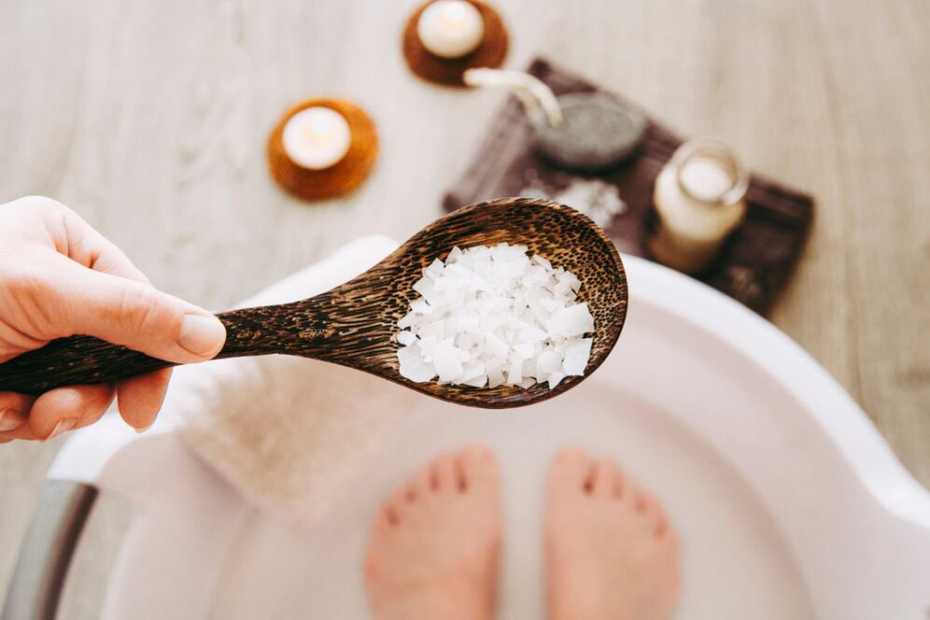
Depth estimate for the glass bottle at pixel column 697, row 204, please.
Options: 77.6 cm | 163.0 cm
77.6 cm
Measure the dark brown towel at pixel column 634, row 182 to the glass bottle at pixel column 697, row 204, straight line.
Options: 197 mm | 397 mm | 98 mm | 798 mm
98 mm
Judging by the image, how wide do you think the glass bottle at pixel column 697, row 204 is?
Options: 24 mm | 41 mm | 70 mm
70 mm
